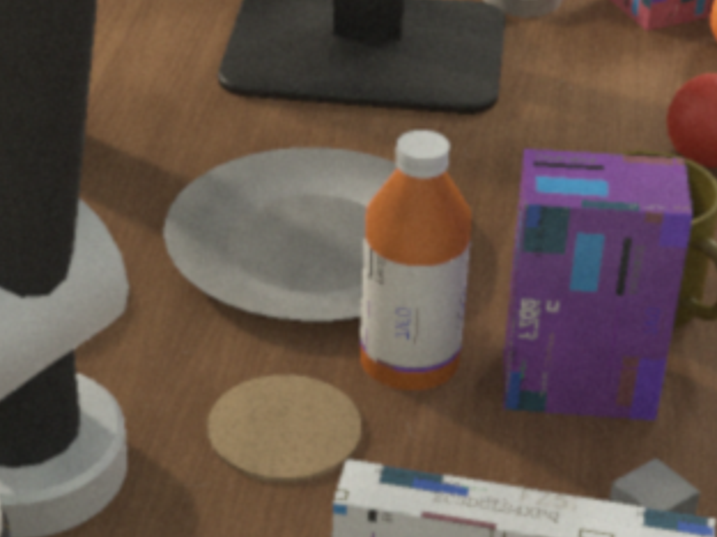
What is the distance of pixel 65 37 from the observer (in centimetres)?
80.1

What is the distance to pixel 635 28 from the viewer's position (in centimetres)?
147.5

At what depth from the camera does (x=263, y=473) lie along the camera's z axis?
40.35 inches

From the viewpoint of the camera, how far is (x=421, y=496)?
95.5cm

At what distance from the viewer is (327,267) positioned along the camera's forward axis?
1189 millimetres

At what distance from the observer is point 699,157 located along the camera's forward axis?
1283 mm

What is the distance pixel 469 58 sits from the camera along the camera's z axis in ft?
4.62
